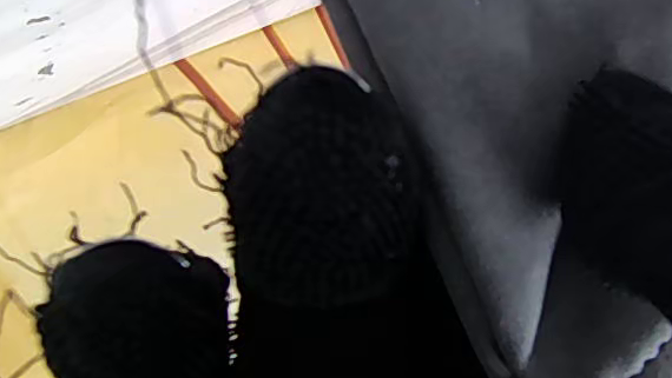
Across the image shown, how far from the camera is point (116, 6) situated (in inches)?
14.91

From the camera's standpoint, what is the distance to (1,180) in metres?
0.51

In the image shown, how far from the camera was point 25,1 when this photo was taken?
1.036 feet

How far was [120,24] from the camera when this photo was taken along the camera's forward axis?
1.366ft

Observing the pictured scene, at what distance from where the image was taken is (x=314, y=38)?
64.1 cm

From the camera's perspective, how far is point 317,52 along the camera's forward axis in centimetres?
63.8

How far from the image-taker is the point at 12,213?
20.02 inches

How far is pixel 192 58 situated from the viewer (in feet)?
1.94

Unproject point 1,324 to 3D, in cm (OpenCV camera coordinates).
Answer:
(-22.8, 9.6, 48.4)

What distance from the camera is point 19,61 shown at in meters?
0.39
